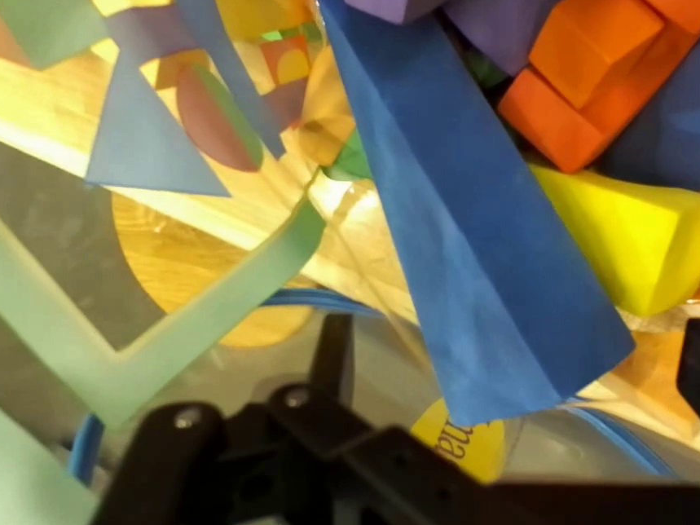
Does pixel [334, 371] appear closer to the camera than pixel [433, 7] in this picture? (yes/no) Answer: Yes.
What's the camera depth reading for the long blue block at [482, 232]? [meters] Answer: 0.176
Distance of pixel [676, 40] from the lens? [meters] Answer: 0.179
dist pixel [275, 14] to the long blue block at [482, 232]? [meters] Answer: 0.114
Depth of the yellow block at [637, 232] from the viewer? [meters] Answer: 0.183
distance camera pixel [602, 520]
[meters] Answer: 0.083
